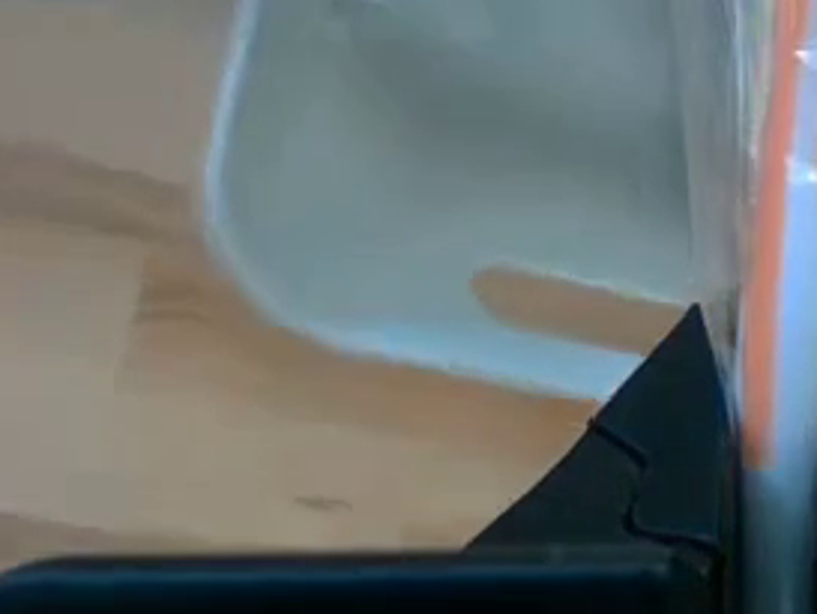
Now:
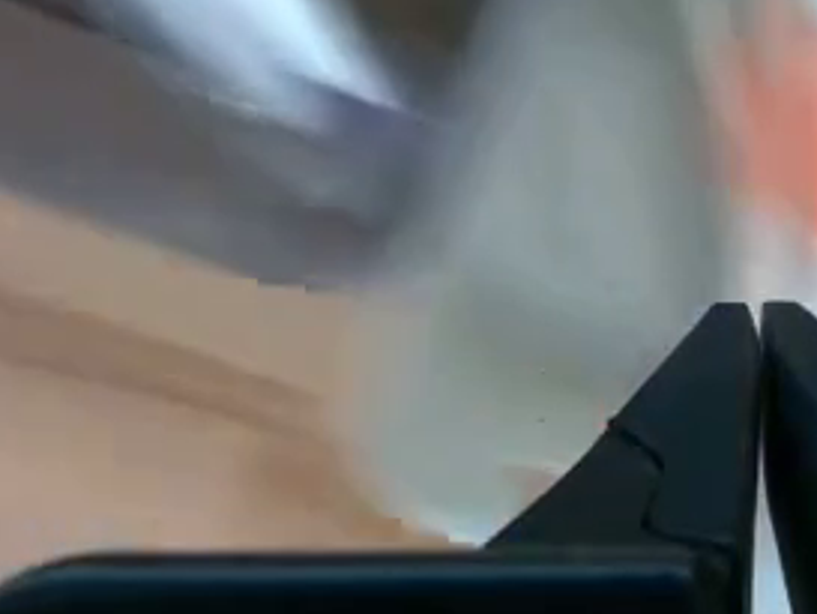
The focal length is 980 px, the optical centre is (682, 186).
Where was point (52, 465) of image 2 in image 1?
out of view
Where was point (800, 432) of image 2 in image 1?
on the gripper
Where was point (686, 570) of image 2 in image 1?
on the gripper
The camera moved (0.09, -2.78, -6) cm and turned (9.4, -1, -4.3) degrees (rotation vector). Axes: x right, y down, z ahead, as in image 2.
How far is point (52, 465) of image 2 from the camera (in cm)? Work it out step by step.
Match in image 1: out of view, so can't triangulate
Estimated depth ≈ 26.7 cm
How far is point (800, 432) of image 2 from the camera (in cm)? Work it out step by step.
Match in image 1: it moves with the camera, so can't triangulate
Estimated depth ≈ 8.5 cm
